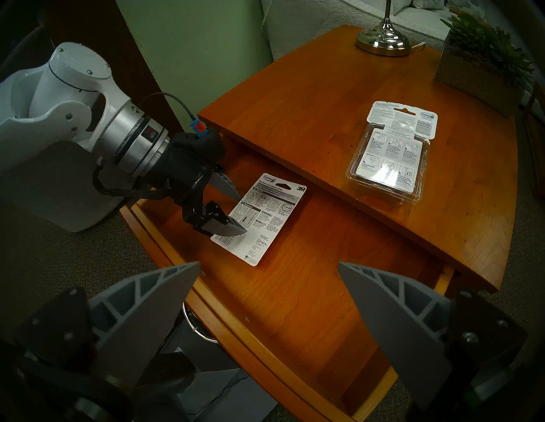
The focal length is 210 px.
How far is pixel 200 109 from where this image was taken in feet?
2.596

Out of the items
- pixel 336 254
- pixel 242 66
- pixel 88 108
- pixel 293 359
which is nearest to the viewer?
pixel 88 108

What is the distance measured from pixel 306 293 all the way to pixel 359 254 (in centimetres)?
10.6

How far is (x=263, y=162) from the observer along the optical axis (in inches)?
17.67

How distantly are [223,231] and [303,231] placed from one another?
0.141 meters

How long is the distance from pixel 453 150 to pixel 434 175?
0.073 meters

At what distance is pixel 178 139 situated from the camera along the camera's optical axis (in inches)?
9.87

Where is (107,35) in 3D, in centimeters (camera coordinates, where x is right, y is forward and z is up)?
(-42.7, 40.5, 46.0)

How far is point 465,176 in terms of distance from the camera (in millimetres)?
251

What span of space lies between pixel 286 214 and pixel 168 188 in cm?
19.1

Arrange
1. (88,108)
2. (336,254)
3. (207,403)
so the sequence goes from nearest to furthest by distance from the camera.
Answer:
1. (88,108)
2. (336,254)
3. (207,403)

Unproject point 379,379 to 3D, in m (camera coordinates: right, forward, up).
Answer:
(0.117, 0.184, -0.181)

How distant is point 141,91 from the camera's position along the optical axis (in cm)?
57.7

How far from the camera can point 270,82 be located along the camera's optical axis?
430mm

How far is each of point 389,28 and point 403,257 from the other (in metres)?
0.552

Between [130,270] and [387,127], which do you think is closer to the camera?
[387,127]

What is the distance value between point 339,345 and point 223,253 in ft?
0.755

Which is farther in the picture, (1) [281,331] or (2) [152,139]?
(1) [281,331]

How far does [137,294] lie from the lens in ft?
0.232

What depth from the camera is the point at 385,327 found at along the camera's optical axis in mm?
70

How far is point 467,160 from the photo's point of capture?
263mm

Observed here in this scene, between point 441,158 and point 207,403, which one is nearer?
point 441,158

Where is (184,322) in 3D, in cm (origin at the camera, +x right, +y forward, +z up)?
(-27.8, 63.6, -37.0)
